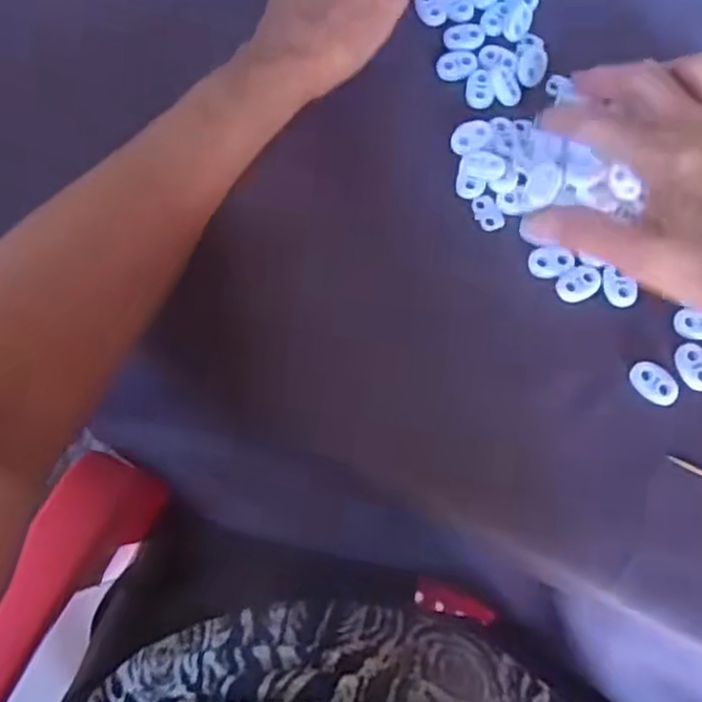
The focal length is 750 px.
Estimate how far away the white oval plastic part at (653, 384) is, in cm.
35.0
